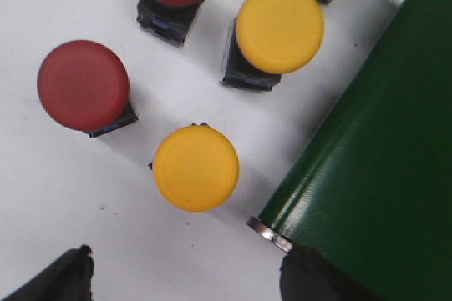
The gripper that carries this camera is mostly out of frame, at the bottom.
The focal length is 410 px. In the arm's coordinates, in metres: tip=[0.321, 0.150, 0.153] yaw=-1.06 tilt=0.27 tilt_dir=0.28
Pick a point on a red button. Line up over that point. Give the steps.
Red button: pixel (83, 82)
Where the gripper would land: (168, 214)
Gap right in the image ~ -0.041 m
Gap up in the image ~ 0.068 m
Image right, in the arm's axes = (cos(yaw), sin(yaw)) = (cos(-1.06), sin(-1.06)) = (0.489, -0.872)
Image up, in the arm's axes = (-sin(yaw), cos(yaw)) = (0.872, 0.489)
Move = gap right * image right + gap up * image up = -0.041 * (0.489, -0.872) + 0.068 * (0.872, 0.489) = (0.039, 0.069) m
Target = tip + move = (0.321, 0.150) + (0.039, 0.069) = (0.360, 0.219) m
Length of the move = sqrt(0.039**2 + 0.069**2) = 0.079 m
Lined up before moving (within 0.02 m)? 0.079 >= 0.02, so no
